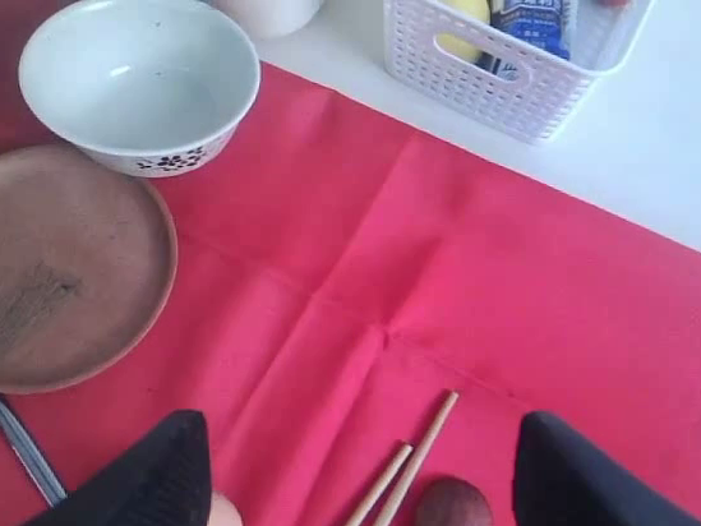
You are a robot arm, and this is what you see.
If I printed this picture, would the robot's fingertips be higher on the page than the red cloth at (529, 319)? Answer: no
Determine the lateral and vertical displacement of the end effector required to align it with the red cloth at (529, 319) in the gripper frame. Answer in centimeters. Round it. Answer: right: 10, then down: 8
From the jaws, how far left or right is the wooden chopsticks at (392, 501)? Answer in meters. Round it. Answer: right: 0.02
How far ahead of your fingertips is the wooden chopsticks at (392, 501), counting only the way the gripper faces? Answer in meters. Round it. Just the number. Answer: 0.17
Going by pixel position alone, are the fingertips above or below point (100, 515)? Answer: above
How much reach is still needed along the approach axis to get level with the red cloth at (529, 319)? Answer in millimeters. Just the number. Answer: 240
